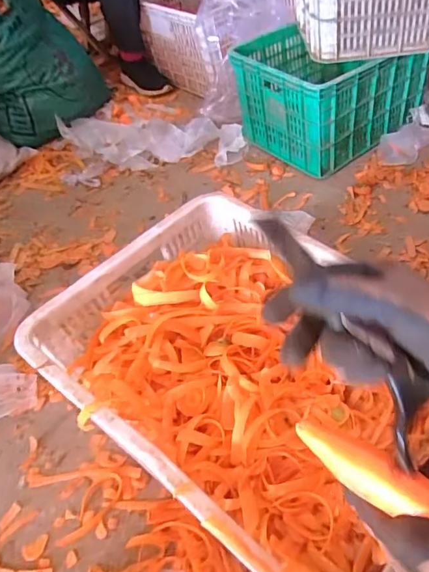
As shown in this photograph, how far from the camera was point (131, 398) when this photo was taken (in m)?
0.613

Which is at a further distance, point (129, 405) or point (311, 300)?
point (129, 405)

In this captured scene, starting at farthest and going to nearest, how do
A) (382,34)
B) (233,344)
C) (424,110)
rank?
(424,110), (382,34), (233,344)

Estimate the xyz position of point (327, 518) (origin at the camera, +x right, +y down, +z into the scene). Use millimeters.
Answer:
(136, 259, 494)

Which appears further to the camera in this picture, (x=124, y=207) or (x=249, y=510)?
(x=124, y=207)

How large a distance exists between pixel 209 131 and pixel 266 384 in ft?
3.025

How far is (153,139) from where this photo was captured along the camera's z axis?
51.73 inches

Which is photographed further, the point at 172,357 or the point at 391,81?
the point at 391,81

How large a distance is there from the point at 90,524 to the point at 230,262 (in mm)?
428

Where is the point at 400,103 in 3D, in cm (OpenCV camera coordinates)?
(53.8, -52.5, 112.9)

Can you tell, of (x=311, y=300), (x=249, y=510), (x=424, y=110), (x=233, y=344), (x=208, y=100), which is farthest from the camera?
(x=208, y=100)

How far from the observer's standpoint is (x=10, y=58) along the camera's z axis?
1300mm

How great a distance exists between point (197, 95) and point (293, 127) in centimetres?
56.9

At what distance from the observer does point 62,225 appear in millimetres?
1199

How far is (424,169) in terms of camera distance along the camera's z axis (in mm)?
1048

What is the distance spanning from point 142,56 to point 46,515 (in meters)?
1.397

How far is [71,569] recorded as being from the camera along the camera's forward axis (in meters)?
0.700

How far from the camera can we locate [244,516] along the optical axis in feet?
1.666

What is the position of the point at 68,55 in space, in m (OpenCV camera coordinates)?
(-0.404, -0.707, 1.428)

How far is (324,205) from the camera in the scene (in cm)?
103.9

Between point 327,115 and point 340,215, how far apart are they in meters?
0.244

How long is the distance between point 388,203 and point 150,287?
0.651m

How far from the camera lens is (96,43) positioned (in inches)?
71.27
